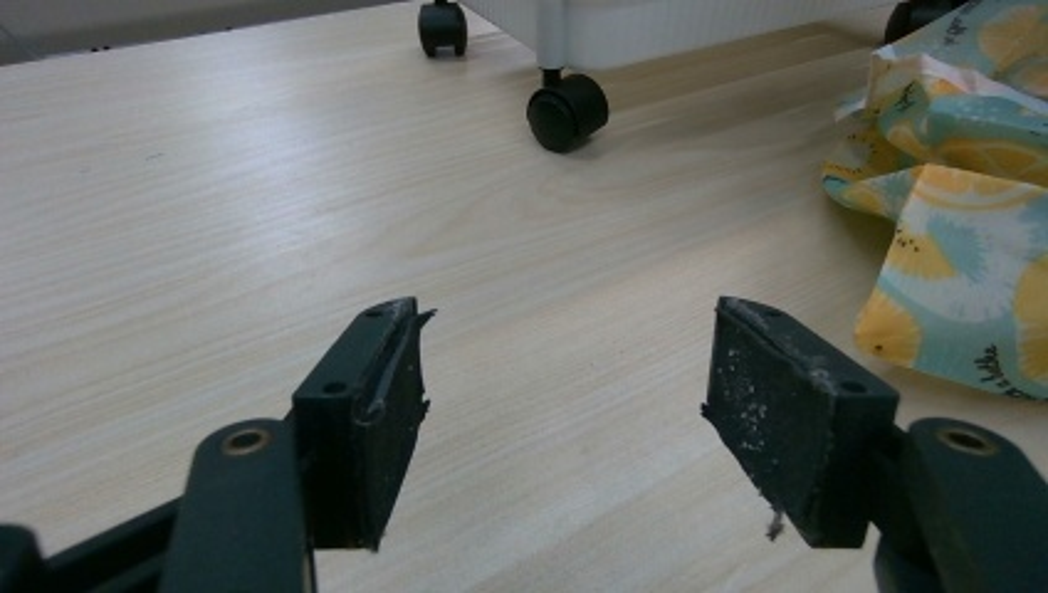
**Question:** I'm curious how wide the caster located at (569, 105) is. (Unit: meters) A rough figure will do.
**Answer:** Approximately 0.04 m

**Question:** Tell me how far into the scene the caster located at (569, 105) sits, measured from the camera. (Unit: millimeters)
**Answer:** Approximately 281 mm

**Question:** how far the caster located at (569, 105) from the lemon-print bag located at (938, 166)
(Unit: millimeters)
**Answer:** Approximately 165 mm

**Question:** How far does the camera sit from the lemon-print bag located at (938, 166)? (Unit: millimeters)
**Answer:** Approximately 174 mm

